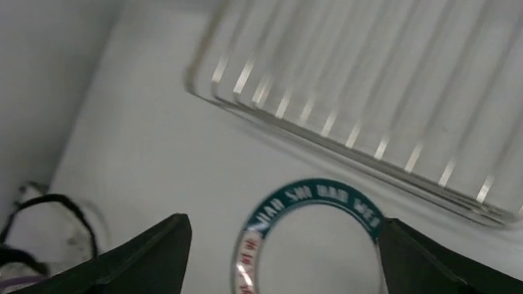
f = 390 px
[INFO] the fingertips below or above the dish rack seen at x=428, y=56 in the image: below
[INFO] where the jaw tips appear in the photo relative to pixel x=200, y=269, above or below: above
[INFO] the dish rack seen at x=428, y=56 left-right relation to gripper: right
